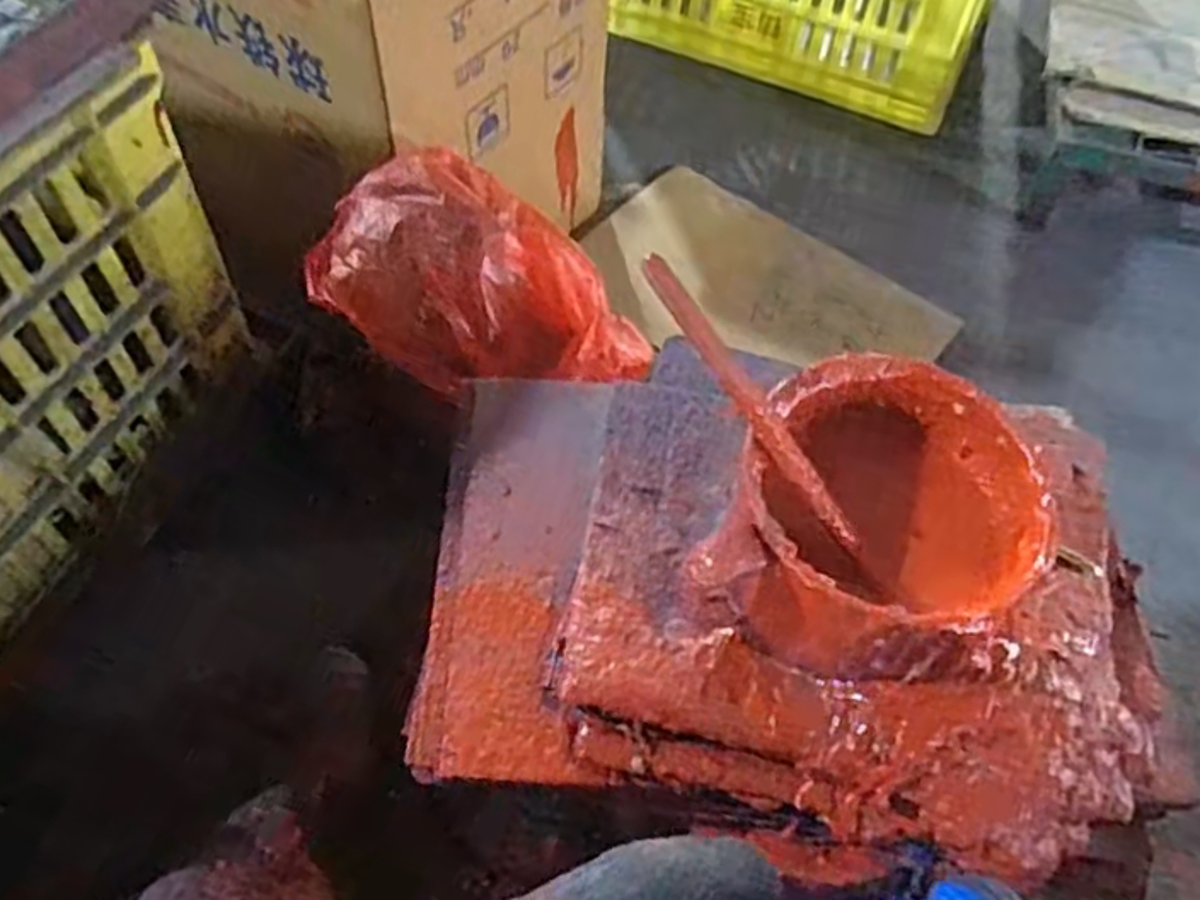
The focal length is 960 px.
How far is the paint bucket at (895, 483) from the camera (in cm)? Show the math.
Edges: (702, 550), (1056, 550)
Actual span ≈ 17.2 cm
Span in the image = 1056 - 702 = 354 px
Depth = focal length * actual span / span in the image = 960 * 17.2 / 354 = 46.6 cm
